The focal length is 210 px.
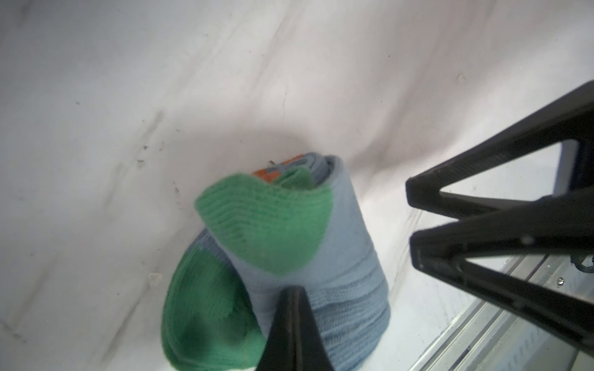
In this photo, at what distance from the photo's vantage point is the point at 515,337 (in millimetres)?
224

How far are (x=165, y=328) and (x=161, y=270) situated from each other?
0.075 ft

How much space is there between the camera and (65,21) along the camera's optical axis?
0.079 metres

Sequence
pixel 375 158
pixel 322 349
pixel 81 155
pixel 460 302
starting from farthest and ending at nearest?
pixel 460 302 → pixel 375 158 → pixel 81 155 → pixel 322 349

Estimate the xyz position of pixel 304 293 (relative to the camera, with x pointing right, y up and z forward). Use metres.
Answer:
(0.004, -0.044, 0.087)

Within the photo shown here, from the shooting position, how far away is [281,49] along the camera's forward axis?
4.21 inches

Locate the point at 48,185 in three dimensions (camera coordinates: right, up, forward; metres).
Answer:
(-0.096, -0.002, 0.081)

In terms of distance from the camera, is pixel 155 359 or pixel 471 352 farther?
pixel 471 352

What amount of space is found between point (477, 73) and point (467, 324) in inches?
8.15

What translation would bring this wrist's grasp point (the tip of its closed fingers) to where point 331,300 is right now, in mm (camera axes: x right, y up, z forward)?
(18, 0, 1)

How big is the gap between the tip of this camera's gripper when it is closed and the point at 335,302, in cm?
2.0

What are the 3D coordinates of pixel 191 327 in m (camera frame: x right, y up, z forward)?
(-0.046, -0.063, 0.094)

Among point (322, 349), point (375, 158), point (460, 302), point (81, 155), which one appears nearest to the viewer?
point (322, 349)

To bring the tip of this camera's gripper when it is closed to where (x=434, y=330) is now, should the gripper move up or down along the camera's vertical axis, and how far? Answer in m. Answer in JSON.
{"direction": "down", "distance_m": 0.069}

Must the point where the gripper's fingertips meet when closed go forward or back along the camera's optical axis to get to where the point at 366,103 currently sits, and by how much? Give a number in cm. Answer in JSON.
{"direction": "forward", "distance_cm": 3.4}

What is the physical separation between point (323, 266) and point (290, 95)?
0.081 meters

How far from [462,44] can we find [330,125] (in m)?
0.125

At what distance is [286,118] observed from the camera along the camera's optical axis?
4.38 inches

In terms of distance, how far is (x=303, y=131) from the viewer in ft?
0.379

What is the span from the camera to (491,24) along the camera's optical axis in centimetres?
16.3

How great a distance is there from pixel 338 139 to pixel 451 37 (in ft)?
0.381

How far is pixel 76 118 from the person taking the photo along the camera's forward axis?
82mm

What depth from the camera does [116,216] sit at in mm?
90

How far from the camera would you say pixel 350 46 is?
12.1 centimetres

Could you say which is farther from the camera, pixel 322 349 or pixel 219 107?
pixel 219 107

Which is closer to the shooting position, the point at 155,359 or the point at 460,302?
the point at 155,359

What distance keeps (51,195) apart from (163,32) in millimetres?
76
